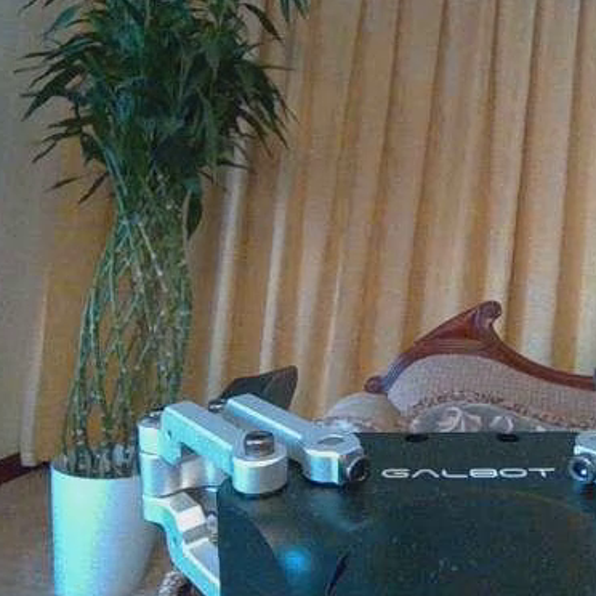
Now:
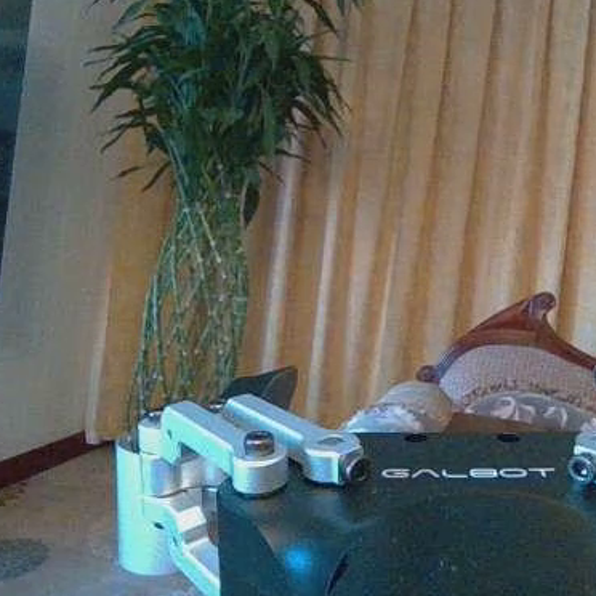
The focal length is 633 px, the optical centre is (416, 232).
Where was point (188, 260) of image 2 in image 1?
[127, 273]
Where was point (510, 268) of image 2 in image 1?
[458, 276]
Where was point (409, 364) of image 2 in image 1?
[357, 375]
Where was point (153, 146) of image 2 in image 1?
[90, 156]
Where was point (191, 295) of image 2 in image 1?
[131, 310]
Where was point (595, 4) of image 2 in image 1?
[539, 15]
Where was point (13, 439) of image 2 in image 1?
out of view
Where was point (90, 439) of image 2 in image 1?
[26, 461]
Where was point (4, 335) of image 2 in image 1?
out of view
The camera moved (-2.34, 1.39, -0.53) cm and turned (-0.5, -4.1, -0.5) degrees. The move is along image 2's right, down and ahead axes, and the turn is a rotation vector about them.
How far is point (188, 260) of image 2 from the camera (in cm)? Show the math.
In image 1: (127, 273)
Lens distortion: small
Corrected for the turn = (127, 273) rotated by (0.5, 4.1, 0.5) degrees = (180, 264)
Shift in x = 180 − 188 = -8 px, too small to triangulate
Depth ≈ 186.4 cm
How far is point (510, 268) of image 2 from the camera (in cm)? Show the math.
In image 1: (458, 276)
Lens distortion: small
Corrected for the turn = (458, 276) rotated by (0.5, 4.1, 0.5) degrees = (503, 271)
Shift in x = 503 − 510 = -7 px, too small to triangulate
Depth ≈ 233.2 cm
